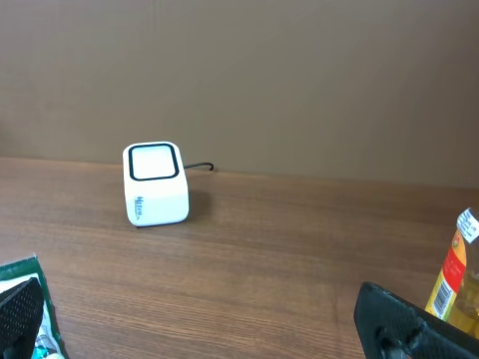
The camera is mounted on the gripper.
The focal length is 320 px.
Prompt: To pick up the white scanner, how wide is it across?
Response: About 8.6 centimeters across.

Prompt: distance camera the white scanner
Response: About 45.5 centimeters.

